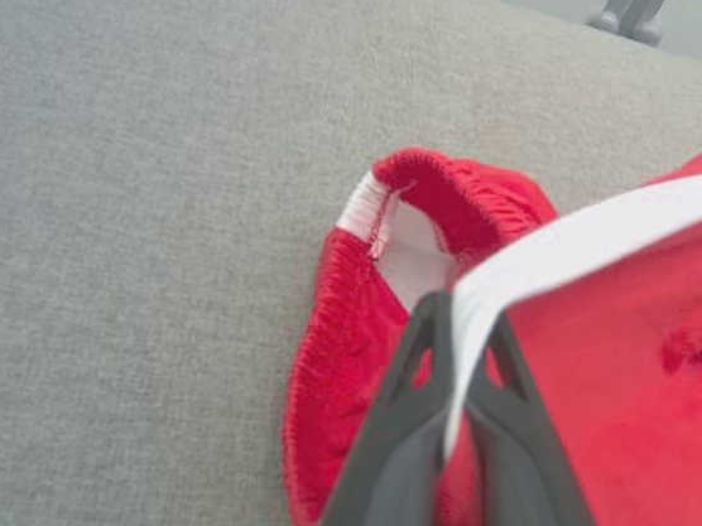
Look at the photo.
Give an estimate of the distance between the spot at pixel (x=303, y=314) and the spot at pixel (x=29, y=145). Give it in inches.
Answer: 5
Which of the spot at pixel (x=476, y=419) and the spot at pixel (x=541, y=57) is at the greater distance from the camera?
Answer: spot at pixel (x=541, y=57)
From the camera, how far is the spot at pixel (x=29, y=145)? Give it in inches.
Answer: 10
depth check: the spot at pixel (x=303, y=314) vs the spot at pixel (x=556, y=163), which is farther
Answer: spot at pixel (x=556, y=163)
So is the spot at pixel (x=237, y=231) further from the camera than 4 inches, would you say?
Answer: Yep.
